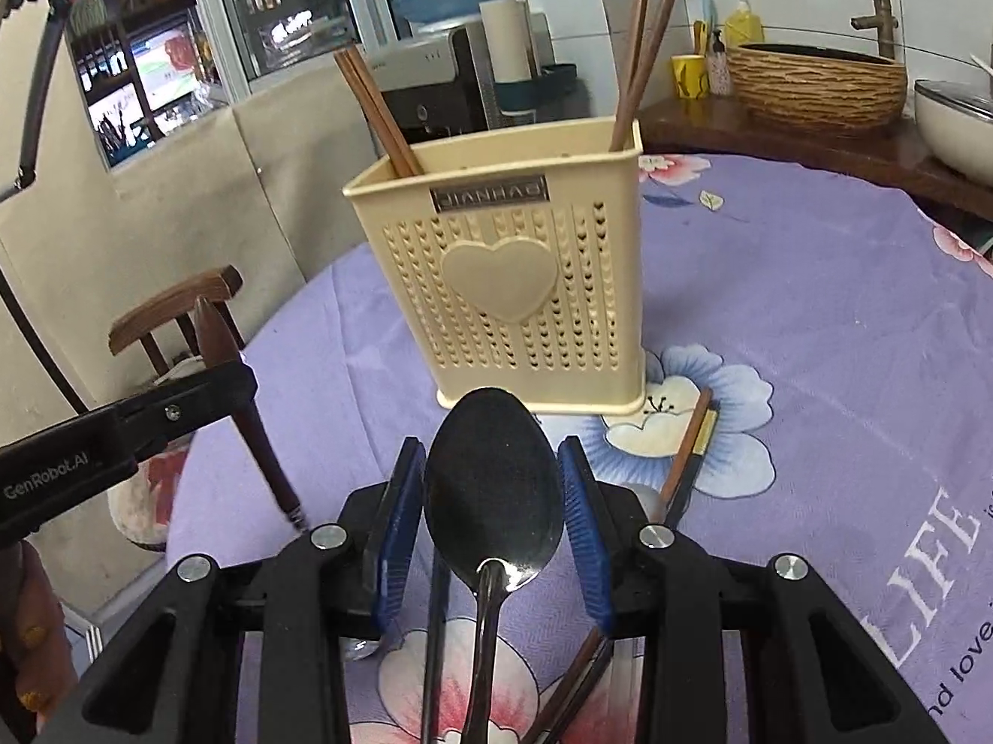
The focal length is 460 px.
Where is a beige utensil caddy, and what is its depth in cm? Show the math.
Location: (508, 253)
Opposite edges: (382, 268), (640, 266)
Size in pixels = sqrt((640 - 382)^2 + (268 - 266)^2) = 258 px
True size ≈ 13.1 cm
Depth = focal length * true size / size in pixels = 460 * 13.1 / 258 = 23.4 cm
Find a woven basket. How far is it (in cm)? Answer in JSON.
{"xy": [825, 91], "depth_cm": 52.3}
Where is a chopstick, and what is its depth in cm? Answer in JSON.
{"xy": [349, 60], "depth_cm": 23.7}
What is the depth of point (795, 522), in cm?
17.4
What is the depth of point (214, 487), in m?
0.282
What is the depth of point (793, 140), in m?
0.598
